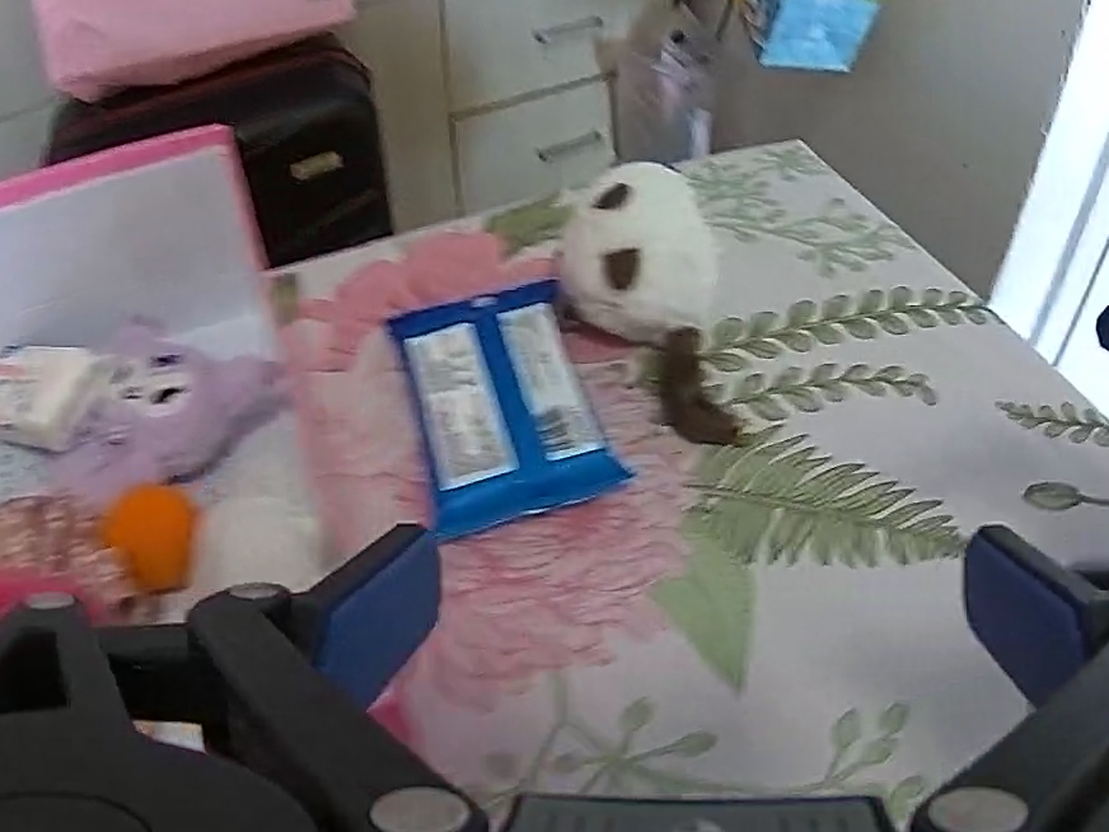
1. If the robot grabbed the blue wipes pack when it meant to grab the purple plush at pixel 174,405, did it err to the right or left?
right
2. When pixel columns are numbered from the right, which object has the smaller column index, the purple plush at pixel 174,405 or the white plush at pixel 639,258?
the white plush
